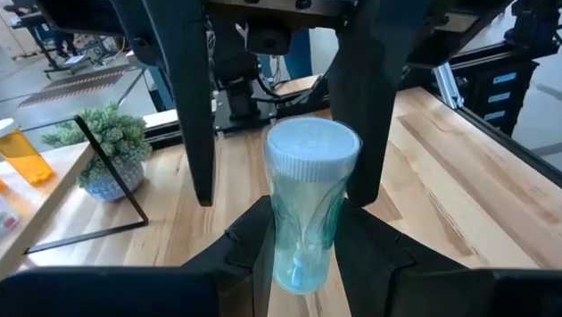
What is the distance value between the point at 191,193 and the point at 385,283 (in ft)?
1.408

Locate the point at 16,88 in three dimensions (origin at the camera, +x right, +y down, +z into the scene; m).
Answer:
(-4.061, -1.068, 4.416)

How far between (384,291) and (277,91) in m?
0.584

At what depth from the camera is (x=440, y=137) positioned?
44.6 cm

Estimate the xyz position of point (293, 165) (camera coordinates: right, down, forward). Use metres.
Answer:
(0.003, 0.002, 0.080)

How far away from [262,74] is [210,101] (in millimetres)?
520

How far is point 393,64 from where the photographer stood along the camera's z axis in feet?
0.332

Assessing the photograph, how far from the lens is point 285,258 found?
102 millimetres

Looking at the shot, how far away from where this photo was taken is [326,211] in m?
0.089

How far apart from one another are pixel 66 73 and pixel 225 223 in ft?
18.678

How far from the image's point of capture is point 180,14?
0.082 meters

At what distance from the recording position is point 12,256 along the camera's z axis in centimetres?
21.5

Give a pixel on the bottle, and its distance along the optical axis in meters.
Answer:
(309, 203), 0.086 meters

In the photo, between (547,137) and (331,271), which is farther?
(547,137)

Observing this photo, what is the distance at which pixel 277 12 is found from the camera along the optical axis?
0.118 m

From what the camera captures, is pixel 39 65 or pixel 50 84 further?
pixel 39 65

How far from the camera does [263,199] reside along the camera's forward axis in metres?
0.101
